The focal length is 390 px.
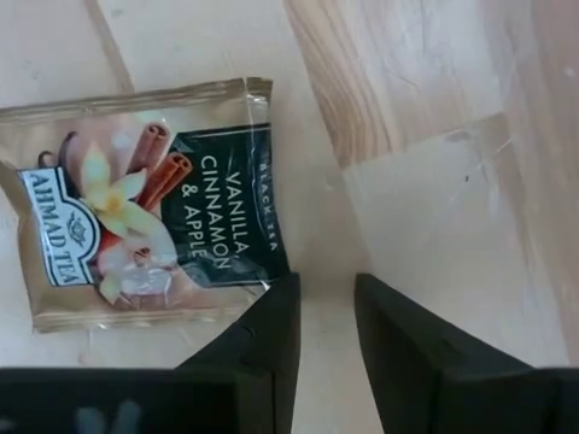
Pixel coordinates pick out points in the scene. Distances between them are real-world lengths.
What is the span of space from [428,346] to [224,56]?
0.082 m

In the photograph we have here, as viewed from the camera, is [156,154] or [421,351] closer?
[421,351]

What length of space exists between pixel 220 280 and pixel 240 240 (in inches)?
0.50

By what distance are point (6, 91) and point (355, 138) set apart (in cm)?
9.4

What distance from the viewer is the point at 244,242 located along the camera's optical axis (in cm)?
10.4

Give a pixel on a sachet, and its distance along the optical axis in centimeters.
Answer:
(133,217), 10.3 centimeters

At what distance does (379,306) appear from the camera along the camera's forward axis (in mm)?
84

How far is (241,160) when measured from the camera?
10.0 centimetres

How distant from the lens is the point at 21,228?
11.0cm

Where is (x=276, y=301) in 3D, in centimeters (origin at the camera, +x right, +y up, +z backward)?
(-0.3, -1.8, -8.5)

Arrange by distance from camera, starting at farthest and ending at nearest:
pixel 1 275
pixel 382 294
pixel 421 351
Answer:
pixel 1 275 > pixel 382 294 > pixel 421 351

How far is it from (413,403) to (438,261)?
0.048 metres

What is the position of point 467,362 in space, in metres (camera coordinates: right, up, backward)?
(0.027, -0.022, -0.060)

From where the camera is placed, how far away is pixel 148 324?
0.110 metres

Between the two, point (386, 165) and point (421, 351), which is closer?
point (421, 351)

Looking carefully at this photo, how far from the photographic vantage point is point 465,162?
0.101 metres

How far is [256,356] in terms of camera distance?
0.062 meters

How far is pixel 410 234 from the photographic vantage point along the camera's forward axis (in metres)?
0.106
